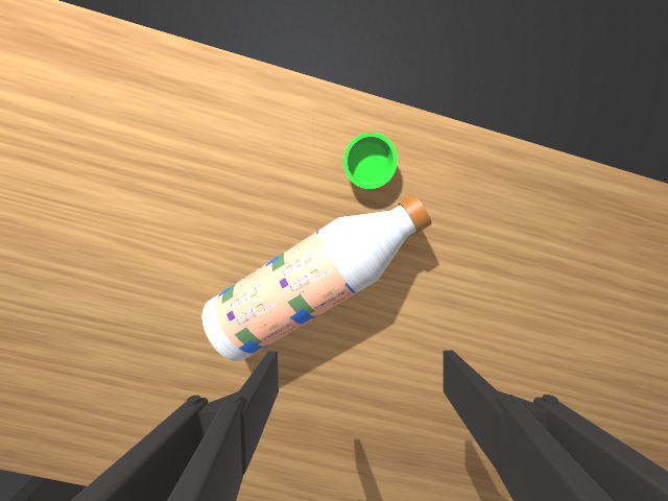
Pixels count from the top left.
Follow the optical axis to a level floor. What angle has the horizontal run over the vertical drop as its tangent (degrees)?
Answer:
14 degrees
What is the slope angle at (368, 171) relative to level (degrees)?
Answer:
0 degrees
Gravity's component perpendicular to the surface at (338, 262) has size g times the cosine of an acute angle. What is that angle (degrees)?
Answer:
12 degrees
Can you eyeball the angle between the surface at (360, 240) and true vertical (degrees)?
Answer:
57 degrees
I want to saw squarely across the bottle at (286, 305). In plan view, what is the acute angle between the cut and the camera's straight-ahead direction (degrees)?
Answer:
33 degrees
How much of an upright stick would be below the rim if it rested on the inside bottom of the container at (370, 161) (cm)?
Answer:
1.4 centimetres
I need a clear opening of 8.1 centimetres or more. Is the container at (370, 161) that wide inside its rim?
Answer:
nope
